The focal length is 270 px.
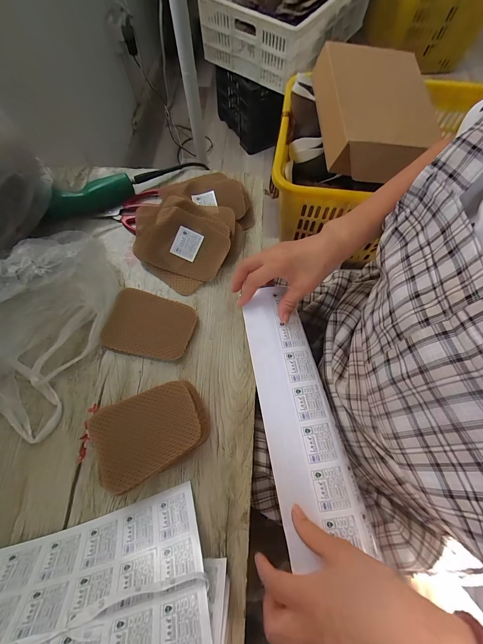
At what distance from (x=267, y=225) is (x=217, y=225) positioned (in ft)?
3.188

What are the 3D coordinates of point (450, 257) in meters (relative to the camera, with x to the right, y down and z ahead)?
(0.150, -0.046, 0.194)

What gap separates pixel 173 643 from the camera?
0.724 ft

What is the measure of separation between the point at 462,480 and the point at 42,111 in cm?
179.0

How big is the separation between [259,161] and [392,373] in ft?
4.506

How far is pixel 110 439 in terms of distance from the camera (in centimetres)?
32.7

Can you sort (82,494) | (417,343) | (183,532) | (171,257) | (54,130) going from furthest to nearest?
(54,130), (171,257), (82,494), (183,532), (417,343)

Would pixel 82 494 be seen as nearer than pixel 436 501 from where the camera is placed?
No

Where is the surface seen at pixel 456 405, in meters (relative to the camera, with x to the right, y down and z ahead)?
(0.139, 0.054, 0.174)

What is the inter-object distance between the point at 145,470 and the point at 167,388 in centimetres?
9.4

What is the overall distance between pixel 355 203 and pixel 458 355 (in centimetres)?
66.6

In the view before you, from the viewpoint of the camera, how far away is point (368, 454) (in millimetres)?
308

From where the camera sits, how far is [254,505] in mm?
350

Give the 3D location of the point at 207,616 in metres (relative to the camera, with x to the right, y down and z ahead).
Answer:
(-0.030, 0.260, 0.238)

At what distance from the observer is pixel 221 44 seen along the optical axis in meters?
1.085

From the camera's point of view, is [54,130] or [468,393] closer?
[468,393]

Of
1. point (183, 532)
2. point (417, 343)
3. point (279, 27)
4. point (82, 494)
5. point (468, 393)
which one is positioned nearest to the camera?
point (468, 393)

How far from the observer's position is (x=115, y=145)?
1.393 meters

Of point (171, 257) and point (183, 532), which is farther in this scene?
point (171, 257)

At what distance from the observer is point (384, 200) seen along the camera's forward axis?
1.089 ft

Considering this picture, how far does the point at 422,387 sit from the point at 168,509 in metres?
0.300

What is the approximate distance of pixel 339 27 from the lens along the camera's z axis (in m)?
1.111

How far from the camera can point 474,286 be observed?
17.1 centimetres
